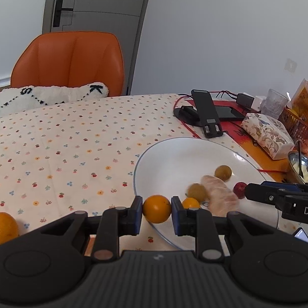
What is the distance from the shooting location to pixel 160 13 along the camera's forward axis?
1179 millimetres

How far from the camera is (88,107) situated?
1.315 ft

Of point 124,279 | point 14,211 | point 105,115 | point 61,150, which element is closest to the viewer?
point 124,279

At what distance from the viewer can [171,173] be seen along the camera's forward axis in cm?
26.8

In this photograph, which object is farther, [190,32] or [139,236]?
[190,32]

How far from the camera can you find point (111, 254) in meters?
0.060

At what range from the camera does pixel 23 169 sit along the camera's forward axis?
22.7 centimetres

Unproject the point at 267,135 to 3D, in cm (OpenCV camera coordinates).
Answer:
(27.3, -4.5, 38.5)

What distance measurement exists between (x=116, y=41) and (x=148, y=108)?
1.245 feet

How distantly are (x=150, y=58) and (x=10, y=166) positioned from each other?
1479 mm

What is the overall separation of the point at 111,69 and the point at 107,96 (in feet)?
0.334

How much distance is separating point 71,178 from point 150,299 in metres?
0.227

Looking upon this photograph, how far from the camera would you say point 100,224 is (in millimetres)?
84

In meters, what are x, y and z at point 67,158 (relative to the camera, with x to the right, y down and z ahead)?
(-0.134, 0.006, 0.266)

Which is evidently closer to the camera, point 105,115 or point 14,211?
point 14,211

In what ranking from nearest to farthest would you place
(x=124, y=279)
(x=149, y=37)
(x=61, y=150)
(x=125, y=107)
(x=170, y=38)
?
(x=124, y=279) < (x=61, y=150) < (x=125, y=107) < (x=170, y=38) < (x=149, y=37)

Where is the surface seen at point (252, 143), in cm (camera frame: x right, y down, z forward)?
(25.5, -2.8, 43.1)

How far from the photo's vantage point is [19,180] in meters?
0.211

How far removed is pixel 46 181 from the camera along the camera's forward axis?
0.224 metres

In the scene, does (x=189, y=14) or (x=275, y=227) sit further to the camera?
(x=189, y=14)

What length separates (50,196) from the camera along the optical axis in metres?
0.207

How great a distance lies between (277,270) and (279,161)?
1.450 ft

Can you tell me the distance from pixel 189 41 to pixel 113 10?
2.498 ft
